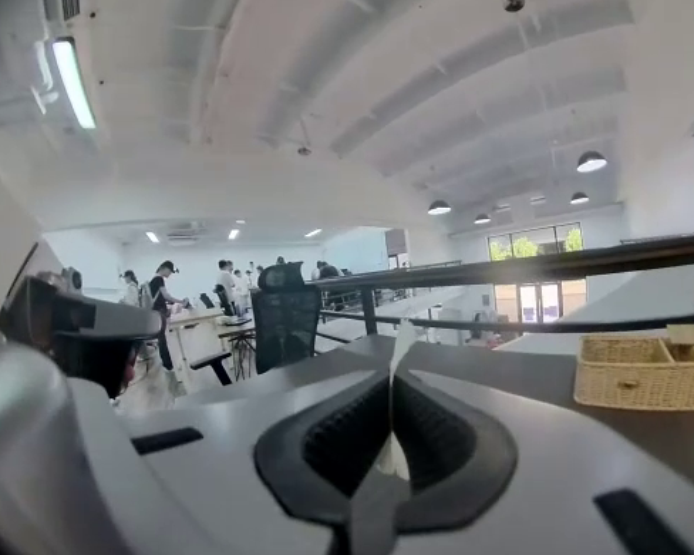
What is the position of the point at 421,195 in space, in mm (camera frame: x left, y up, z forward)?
(-2269, 2573, 6108)

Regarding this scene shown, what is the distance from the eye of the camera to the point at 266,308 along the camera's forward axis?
131.8cm

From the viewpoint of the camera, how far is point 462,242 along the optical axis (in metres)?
5.607

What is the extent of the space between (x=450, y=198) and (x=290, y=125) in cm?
483.0

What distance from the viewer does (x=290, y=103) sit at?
8.661 feet

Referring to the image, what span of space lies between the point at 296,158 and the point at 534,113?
4596mm

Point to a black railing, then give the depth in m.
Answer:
(556, 266), 0.444 m

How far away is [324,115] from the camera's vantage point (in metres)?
3.153

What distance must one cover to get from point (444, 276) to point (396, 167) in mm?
4983

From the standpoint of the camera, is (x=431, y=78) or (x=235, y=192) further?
(x=235, y=192)

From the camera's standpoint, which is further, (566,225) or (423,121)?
(566,225)

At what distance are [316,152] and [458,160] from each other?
10.628ft

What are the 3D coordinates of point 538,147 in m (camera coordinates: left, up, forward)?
(-4.030, 2.875, 3.005)

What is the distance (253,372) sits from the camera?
98.44 inches

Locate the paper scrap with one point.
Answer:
[404, 335]

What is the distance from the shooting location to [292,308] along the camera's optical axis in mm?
1241

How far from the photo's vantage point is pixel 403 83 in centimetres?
241.8

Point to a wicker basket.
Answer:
[649,372]

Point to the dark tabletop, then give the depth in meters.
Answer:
(528, 372), 0.384 meters

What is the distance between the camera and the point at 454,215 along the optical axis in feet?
18.861

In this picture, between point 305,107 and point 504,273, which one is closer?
point 504,273
